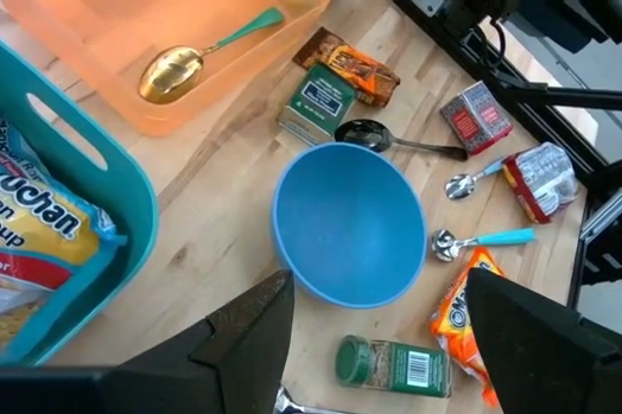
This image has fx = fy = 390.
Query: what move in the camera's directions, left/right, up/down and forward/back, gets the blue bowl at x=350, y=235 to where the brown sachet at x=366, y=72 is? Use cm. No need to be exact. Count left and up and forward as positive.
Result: (-2, 19, 6)
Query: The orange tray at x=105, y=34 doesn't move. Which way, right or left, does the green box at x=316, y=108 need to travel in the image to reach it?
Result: left
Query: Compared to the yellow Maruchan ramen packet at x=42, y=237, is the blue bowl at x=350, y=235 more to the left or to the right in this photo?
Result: right
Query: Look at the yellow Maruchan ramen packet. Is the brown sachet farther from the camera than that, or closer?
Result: farther
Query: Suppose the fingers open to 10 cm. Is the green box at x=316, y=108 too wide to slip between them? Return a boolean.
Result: false
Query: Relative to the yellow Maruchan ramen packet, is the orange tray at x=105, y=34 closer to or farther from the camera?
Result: farther
